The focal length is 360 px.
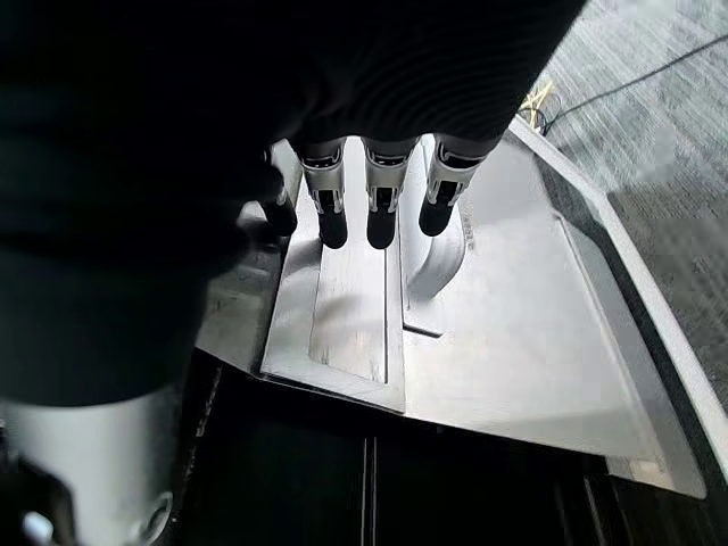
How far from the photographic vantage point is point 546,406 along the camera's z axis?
0.195 meters

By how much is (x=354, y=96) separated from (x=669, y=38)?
3.151 feet

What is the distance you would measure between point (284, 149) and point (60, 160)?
139mm

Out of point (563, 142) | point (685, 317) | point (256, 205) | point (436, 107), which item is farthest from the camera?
point (563, 142)

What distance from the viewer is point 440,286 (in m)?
0.182

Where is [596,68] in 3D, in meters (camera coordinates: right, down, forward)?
(0.538, -0.478, 0.777)

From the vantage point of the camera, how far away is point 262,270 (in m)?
0.151

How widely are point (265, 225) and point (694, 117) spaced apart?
2.572 feet

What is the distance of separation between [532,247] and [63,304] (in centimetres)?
27.9

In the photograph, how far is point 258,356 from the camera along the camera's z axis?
0.430 feet

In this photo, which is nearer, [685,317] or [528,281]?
[528,281]

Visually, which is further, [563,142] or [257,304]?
[563,142]

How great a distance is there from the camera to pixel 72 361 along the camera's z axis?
0.280 feet

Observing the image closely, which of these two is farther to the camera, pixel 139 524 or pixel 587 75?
pixel 587 75

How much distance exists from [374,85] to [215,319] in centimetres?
9.7

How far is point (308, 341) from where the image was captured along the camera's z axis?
144mm

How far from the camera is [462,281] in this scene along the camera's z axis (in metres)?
0.209

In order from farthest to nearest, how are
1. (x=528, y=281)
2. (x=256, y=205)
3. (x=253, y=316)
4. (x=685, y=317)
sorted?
(x=685, y=317), (x=528, y=281), (x=256, y=205), (x=253, y=316)

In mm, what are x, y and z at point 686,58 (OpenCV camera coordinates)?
(603, -412, 629)

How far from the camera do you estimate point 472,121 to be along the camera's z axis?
76mm

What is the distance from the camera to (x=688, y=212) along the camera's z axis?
548 millimetres

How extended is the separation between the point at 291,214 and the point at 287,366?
67 millimetres

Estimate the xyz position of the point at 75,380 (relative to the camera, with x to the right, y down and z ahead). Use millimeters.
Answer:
(-64, 21, 85)
